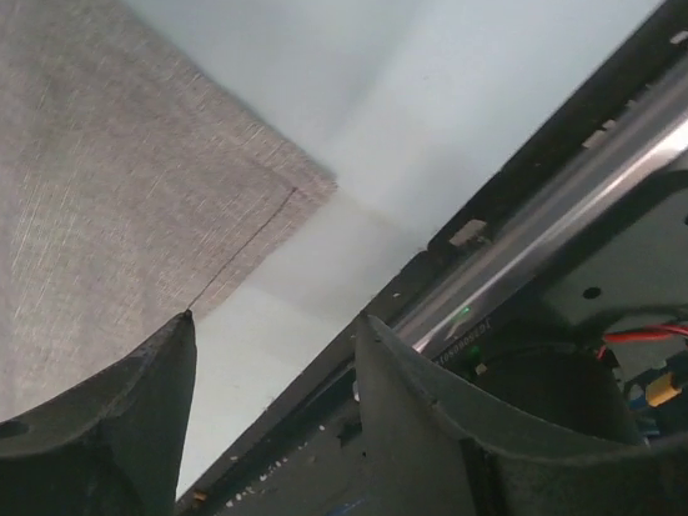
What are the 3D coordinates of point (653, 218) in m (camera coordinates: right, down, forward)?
(0.102, -0.013, 0.192)

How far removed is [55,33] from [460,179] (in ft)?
0.441

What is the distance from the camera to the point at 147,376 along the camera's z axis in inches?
3.74

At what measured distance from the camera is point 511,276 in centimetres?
21.5

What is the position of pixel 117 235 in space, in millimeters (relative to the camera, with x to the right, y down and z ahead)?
(-87, -9, 198)

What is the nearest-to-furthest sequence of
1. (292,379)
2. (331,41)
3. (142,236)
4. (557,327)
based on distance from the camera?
(331,41)
(142,236)
(557,327)
(292,379)

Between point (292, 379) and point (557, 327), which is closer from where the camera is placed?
point (557, 327)

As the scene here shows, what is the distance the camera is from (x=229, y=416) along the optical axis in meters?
0.277

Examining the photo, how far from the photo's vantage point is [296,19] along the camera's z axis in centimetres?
15.1

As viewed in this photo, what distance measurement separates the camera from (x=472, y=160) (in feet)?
0.599

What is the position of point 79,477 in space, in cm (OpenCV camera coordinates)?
(-3.2, 2.7, 6.1)

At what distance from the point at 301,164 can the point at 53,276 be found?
0.117m

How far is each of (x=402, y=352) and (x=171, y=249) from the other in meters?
0.119

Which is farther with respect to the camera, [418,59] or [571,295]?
[571,295]

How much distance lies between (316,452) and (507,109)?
0.681 ft

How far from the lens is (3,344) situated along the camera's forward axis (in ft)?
0.780

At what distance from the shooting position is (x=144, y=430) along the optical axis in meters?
0.090

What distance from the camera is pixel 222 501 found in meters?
0.339

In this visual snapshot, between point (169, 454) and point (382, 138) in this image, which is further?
point (382, 138)

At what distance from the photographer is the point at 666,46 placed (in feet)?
0.555

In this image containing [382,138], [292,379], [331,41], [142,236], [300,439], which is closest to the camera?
[331,41]

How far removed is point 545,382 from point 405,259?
0.069 meters

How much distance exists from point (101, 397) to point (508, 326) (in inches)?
6.90
